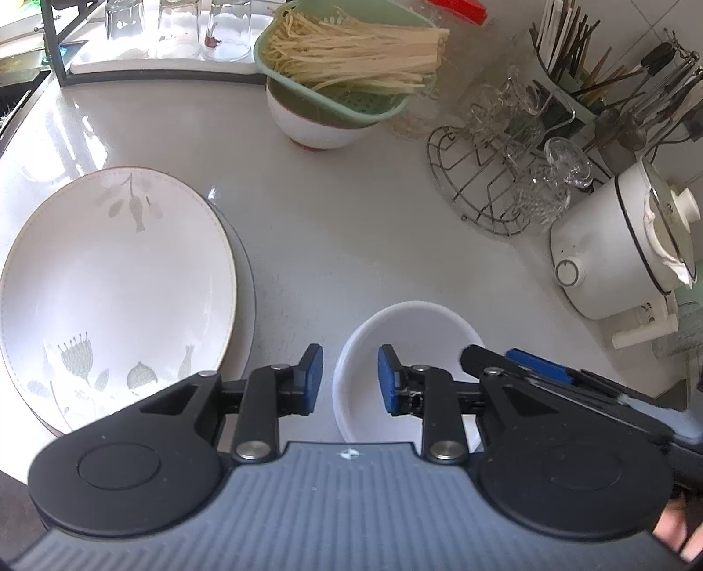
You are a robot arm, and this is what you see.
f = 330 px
| estimated depth of the point at (x=311, y=37) | 22.5cm |
| the white cooker range from camera | 29.5cm |
| noodle colander position in the image | (x=343, y=66) |
| closer one (the point at (x=302, y=240), the point at (x=405, y=55)) | The point at (x=405, y=55) |
